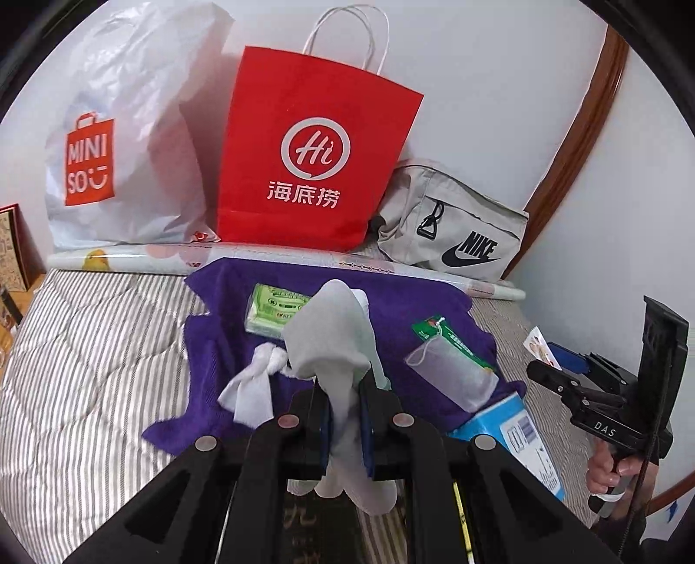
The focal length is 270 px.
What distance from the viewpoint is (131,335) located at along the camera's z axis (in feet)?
0.687

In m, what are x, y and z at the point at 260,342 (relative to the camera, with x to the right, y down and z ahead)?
(-0.082, 0.041, 0.254)

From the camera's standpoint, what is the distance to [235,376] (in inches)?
8.26

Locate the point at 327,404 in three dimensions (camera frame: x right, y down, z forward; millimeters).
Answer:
(-6, 37, 91)

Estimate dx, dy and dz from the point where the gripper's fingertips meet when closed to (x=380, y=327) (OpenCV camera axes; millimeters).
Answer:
(46, -2, 198)

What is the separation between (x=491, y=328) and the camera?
1.390ft

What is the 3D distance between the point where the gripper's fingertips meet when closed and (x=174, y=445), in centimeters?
13.9

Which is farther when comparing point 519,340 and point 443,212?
point 519,340

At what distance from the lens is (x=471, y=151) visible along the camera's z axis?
43.4 cm

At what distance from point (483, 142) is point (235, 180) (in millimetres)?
471

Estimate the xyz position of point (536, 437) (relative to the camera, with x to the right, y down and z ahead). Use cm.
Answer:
(21.0, 14.9, 20.6)

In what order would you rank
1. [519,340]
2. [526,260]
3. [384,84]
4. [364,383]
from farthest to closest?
1. [526,260]
2. [519,340]
3. [384,84]
4. [364,383]

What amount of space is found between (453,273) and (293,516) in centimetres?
43.1

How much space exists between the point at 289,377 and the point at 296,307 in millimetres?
73

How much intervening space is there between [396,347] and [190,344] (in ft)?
0.742

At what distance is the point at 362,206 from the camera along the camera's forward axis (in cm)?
36.3

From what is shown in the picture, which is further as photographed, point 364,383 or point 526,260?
point 526,260

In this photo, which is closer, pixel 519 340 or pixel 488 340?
pixel 488 340

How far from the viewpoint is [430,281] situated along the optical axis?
0.385 metres

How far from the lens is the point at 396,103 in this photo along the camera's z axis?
0.258m

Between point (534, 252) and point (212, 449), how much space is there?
79.8 cm

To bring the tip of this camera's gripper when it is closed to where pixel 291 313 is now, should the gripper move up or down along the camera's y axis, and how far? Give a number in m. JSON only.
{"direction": "up", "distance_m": 0.022}

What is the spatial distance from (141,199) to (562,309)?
0.844m

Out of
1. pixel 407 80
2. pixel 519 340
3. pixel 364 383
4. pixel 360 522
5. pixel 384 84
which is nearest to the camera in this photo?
pixel 364 383

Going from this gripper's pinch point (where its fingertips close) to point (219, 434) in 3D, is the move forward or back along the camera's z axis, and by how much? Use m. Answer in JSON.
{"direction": "forward", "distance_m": 0.023}

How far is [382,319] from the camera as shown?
0.340 m

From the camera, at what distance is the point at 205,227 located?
1.087 feet
